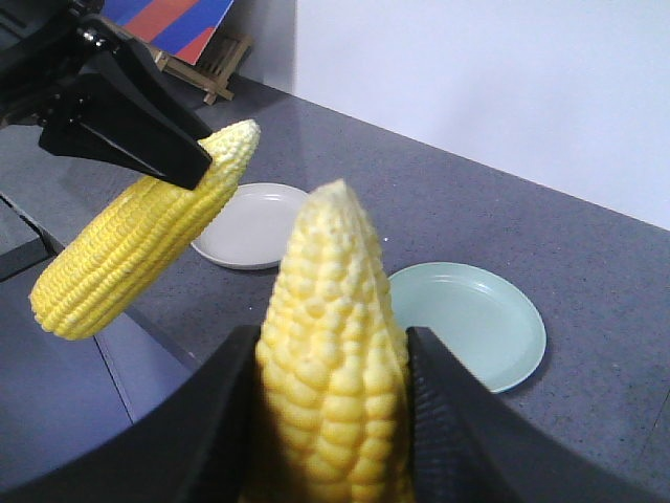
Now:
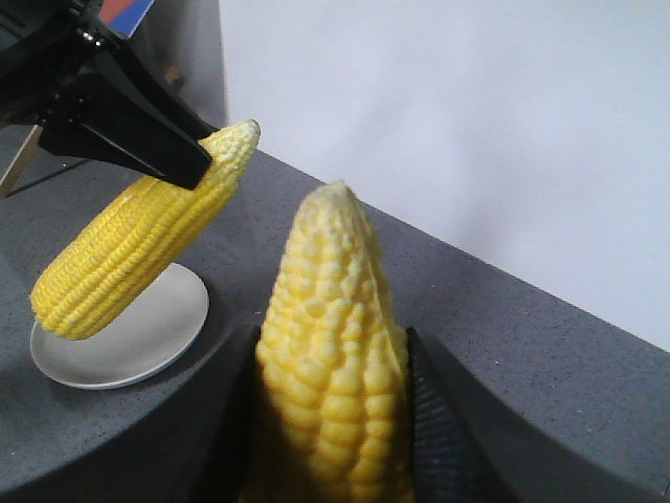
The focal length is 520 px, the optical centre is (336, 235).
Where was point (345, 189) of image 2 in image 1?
moved
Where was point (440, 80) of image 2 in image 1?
[498, 33]
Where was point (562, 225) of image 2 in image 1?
[600, 145]
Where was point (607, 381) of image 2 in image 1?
[641, 261]
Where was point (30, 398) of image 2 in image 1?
[193, 285]
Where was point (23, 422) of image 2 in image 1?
[192, 300]
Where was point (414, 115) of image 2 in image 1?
[473, 65]
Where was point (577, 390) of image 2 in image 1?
[618, 267]
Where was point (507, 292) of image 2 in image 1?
[554, 206]
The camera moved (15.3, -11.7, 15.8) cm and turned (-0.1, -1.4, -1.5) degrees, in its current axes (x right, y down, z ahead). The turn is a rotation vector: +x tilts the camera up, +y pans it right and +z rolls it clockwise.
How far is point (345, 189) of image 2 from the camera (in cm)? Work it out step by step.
Same point in image 1: it moved, so can't triangulate
Depth: about 11.5 cm
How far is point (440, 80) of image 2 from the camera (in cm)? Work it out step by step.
Same point in image 1: (498, 33)
Lens distortion: small
With the camera's turn undone = (498, 33) rotated by (0.1, 1.4, 1.5) degrees = (517, 35)
Disparity in x = 517 - 440 = 77 px
Pixels from centre = 517 - 336 = 181 px
Depth = (focal length * move right - pixels from centre * move ahead) / disparity = (520 * 15.3 - 181 * 15.8) / 77 = (7956 - 2859.8) / 77 = 5096.2 / 77 = 66.2 cm
